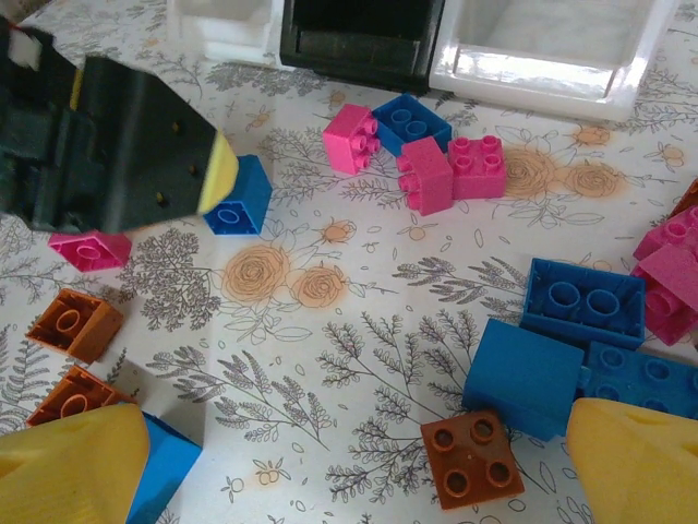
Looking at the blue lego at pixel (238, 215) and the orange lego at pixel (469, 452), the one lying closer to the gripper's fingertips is the orange lego.
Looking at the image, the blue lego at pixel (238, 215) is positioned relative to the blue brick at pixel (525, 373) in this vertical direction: up.
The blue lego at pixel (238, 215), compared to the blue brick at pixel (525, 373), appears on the left side in the image.
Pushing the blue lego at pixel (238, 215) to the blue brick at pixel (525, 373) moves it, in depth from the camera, closer
